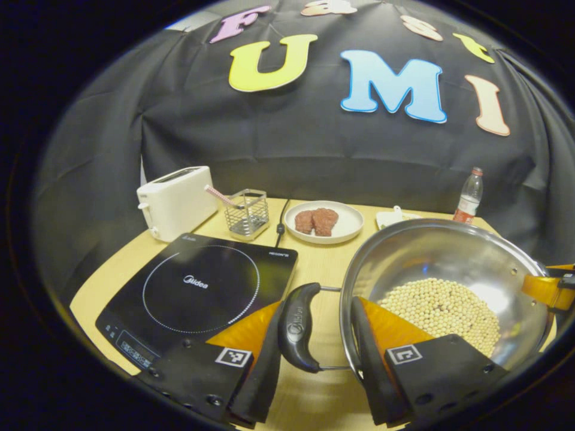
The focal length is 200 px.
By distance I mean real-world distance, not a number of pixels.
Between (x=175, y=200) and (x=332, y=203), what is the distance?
0.47 meters

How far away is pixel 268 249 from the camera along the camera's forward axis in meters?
0.35

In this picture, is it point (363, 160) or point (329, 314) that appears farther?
point (363, 160)

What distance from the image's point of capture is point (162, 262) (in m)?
0.31

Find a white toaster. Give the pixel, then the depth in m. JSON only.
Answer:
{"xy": [174, 200], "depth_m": 0.451}

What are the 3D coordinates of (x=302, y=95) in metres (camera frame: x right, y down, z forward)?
(0.030, -0.451, 0.517)

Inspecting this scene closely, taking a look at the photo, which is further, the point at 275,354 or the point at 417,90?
the point at 417,90

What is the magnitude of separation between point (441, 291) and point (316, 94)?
2.182ft

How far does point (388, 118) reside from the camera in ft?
1.55

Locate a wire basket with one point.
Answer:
(247, 213)

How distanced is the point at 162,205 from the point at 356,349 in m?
0.51

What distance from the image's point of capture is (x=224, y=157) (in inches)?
27.20

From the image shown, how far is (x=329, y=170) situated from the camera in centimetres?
60.6

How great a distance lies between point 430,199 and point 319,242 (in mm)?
460

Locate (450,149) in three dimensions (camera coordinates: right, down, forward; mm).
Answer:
(529, -262, 429)

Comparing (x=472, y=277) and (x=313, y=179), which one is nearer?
(x=472, y=277)

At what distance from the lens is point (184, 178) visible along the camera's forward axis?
1.562 feet

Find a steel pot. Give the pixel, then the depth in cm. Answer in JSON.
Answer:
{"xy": [441, 251], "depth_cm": 19.7}

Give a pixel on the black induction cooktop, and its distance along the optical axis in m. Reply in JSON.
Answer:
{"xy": [202, 287], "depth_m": 0.259}

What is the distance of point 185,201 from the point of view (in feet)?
1.62

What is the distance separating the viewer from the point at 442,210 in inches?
21.09
